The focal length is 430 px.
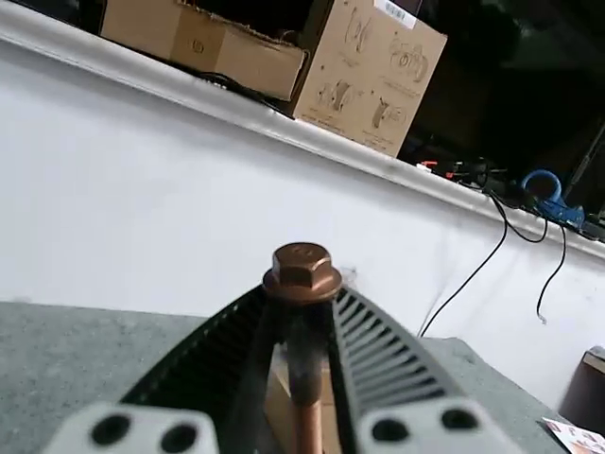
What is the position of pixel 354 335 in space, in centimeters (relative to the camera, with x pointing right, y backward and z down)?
(1.2, -10.1, 2.6)

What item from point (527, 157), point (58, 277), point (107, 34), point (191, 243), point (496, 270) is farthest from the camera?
point (527, 157)

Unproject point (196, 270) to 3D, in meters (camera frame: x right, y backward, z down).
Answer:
(-0.123, -0.490, 0.051)

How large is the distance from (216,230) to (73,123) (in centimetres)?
17.9

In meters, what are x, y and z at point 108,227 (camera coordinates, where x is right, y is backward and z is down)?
(-0.194, -0.426, 0.001)

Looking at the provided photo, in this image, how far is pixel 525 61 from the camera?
0.800 metres

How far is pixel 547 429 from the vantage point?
0.548 m

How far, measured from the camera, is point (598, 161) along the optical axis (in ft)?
2.977

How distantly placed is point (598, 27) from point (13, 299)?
1.105 metres

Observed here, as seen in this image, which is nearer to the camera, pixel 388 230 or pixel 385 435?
pixel 385 435

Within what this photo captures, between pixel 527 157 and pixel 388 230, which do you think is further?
pixel 527 157

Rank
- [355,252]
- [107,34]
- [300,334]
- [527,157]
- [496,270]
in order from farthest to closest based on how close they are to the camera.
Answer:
[527,157]
[496,270]
[355,252]
[107,34]
[300,334]

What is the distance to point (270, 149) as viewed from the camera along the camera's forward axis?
49.1 centimetres

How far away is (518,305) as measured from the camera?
0.848m

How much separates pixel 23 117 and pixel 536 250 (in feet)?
2.734

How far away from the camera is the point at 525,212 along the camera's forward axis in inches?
27.99

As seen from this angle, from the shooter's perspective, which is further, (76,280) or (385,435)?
(76,280)

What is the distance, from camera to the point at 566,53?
2.779 feet

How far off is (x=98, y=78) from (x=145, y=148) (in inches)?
2.83

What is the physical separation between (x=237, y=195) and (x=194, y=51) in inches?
6.43

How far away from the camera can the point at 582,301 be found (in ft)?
3.220

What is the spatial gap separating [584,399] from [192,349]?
53.70 inches

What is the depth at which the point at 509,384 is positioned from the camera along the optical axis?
662 mm
